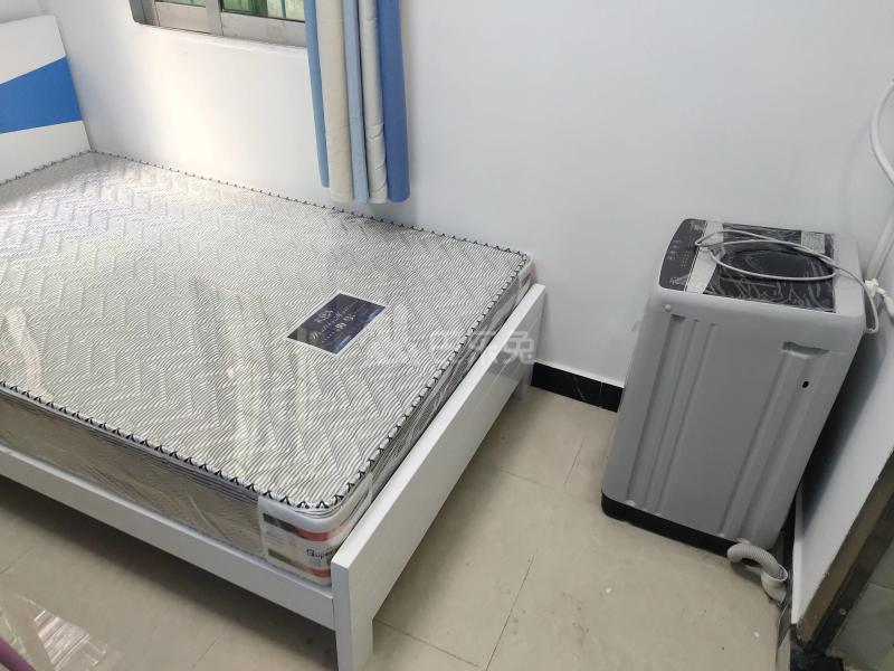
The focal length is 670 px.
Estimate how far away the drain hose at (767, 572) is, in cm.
173.4
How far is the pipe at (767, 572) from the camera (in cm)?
173.4
